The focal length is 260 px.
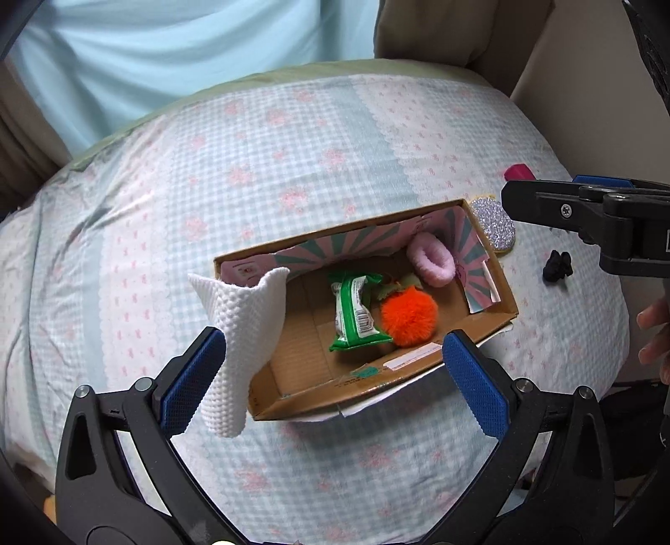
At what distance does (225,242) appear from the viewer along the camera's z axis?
372 millimetres

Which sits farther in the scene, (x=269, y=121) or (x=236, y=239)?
(x=269, y=121)

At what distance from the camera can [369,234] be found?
0.998ft

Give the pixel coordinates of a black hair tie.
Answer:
(557,266)

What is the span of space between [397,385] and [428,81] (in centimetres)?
70.8

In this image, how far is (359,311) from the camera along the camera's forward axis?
11.53 inches

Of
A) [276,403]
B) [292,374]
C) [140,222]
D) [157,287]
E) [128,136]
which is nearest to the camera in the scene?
[276,403]

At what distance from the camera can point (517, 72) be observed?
593 millimetres

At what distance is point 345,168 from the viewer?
16.78 inches

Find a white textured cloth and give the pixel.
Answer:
(241, 336)

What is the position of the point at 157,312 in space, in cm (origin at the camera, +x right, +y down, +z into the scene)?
(-27.7, 8.7, 32.6)

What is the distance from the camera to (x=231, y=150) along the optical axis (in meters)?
0.439

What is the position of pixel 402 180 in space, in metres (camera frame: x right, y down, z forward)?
(0.116, -0.133, 0.428)

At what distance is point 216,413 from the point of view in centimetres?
15.7

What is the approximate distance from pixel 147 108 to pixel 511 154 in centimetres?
117.2

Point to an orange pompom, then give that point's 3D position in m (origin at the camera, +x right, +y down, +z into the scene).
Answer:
(408, 317), at (0.085, 0.070, 0.285)

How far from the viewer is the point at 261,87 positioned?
20.04 inches

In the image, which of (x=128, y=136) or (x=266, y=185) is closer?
(x=266, y=185)

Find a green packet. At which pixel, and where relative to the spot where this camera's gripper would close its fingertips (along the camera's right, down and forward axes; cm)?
[354,312], offset (2.2, 3.1, 16.3)

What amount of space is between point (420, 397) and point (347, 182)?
35.1 centimetres

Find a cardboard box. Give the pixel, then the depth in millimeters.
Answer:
(494, 289), 279 millimeters

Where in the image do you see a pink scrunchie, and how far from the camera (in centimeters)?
[431,260], 33.5 centimeters

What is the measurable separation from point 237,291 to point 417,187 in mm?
367
